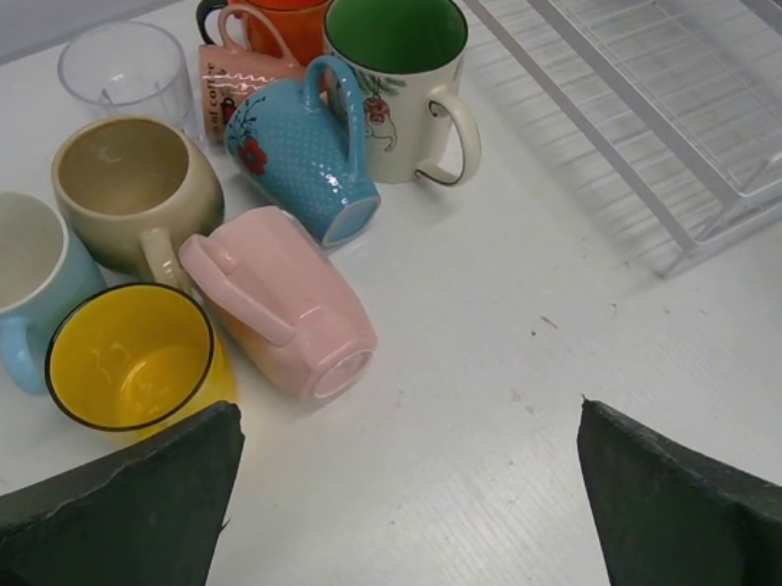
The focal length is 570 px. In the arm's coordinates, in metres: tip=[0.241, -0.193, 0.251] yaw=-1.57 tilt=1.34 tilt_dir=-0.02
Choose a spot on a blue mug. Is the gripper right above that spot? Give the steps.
Blue mug: at (290, 146)
Where the gripper would land: (379, 534)
Offset right in the image ≈ -0.074 m
Offset up in the image ≈ 0.242 m
Image right, in the arm's axes = (cos(yaw), sin(yaw)) = (cos(-1.57), sin(-1.57)) = (0.001, -1.000)
Image up, in the arm's axes = (-sin(yaw), cos(yaw)) = (1.000, 0.001)
Move = offset right × image right + offset up × image up = -0.074 × (0.001, -1.000) + 0.242 × (1.000, 0.001) = (0.242, 0.074) m
Goal = tip + move = (0.241, -0.193) + (0.242, 0.074) = (0.483, -0.119) m
Length of the move = √(0.242² + 0.074²) = 0.253 m
Lined up (within 0.02 m)? 0.253 ≥ 0.02, so no
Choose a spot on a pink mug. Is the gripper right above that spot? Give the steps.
Pink mug: at (284, 301)
Where the gripper would land: (379, 534)
Offset right in the image ≈ -0.063 m
Offset up in the image ≈ 0.119 m
Image right, in the arm's axes = (cos(yaw), sin(yaw)) = (cos(-1.57), sin(-1.57)) = (0.001, -1.000)
Image up, in the arm's axes = (-sin(yaw), cos(yaw)) = (1.000, 0.001)
Move = offset right × image right + offset up × image up = -0.063 × (0.001, -1.000) + 0.119 × (1.000, 0.001) = (0.119, 0.063) m
Goal = tip + move = (0.241, -0.193) + (0.119, 0.063) = (0.360, -0.130) m
Length of the move = √(0.119² + 0.063²) = 0.135 m
Lined up (within 0.02 m)? 0.135 ≥ 0.02, so no
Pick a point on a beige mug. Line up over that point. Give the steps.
Beige mug: at (137, 189)
Where the gripper would land: (379, 534)
Offset right in the image ≈ -0.181 m
Offset up in the image ≈ 0.221 m
Image right, in the arm's axes = (cos(yaw), sin(yaw)) = (cos(-1.57), sin(-1.57)) = (0.001, -1.000)
Image up, in the arm's axes = (-sin(yaw), cos(yaw)) = (1.000, 0.001)
Move = offset right × image right + offset up × image up = -0.181 × (0.001, -1.000) + 0.221 × (1.000, 0.001) = (0.221, 0.181) m
Goal = tip + move = (0.241, -0.193) + (0.221, 0.181) = (0.462, -0.012) m
Length of the move = √(0.221² + 0.181²) = 0.286 m
Already lined up (within 0.02 m)? 0.286 ≥ 0.02, so no
